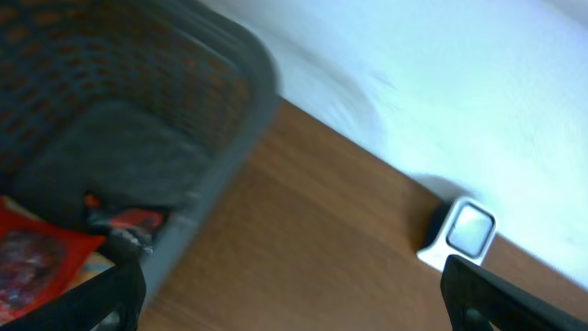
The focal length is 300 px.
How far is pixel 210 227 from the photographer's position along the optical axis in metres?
0.486

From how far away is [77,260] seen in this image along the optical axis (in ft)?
1.215

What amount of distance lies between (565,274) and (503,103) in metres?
0.491

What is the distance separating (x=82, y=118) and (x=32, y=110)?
0.253ft

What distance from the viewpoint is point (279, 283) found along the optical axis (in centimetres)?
48.2

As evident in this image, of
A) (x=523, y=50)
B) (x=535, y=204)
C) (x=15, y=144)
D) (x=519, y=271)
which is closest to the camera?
(x=523, y=50)

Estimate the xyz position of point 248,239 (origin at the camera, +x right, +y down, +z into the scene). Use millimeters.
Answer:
(-75, 120, 494)

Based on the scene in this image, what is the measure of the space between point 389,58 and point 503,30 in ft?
0.444

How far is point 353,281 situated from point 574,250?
0.420 m

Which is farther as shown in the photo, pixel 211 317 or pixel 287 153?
pixel 287 153

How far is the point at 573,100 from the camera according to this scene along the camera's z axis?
13.40 inches

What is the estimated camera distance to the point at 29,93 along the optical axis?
0.370m

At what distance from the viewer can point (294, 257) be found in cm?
50.2

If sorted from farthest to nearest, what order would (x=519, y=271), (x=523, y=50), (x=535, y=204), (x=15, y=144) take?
(x=519, y=271)
(x=535, y=204)
(x=15, y=144)
(x=523, y=50)

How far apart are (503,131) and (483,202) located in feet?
0.663

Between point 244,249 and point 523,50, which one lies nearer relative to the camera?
point 523,50

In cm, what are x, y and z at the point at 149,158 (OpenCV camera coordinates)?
(-22.5, -1.0, 47.0)

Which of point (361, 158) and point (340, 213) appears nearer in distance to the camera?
point (340, 213)

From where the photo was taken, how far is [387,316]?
1.657ft

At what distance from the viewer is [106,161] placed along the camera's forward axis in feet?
1.484

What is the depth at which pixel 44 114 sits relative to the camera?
404 millimetres

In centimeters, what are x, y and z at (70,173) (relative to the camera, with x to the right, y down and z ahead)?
(-32.3, 1.2, 43.4)

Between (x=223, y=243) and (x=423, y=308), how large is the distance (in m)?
0.366
